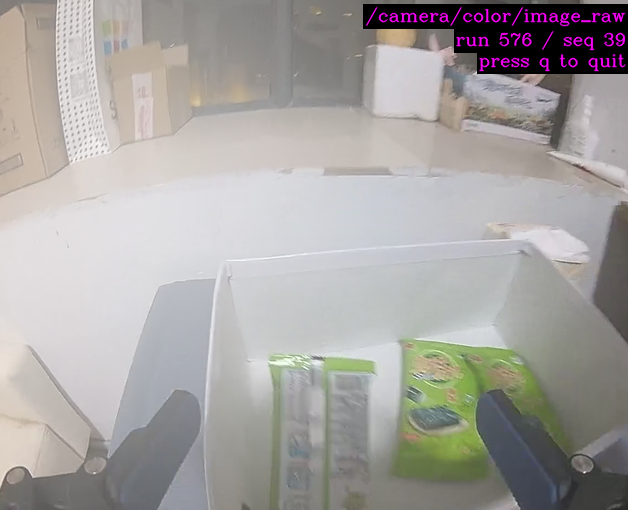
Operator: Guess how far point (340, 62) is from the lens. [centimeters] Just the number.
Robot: 81.5
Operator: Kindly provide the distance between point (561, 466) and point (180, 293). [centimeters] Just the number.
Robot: 43.1
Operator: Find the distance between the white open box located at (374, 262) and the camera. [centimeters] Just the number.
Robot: 27.8
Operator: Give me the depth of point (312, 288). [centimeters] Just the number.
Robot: 28.1
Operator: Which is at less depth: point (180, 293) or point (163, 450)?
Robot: point (163, 450)
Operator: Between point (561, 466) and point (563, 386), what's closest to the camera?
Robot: point (561, 466)
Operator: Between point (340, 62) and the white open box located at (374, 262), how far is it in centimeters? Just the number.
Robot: 76.3
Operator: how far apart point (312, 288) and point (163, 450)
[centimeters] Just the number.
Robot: 21.3
